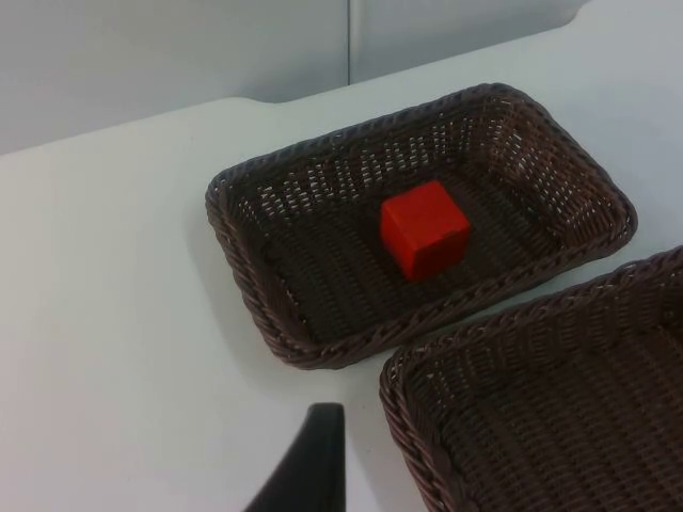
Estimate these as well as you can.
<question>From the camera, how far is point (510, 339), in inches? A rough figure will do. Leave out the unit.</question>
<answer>18</answer>
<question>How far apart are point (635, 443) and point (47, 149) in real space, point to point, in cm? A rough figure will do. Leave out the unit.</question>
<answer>56</answer>
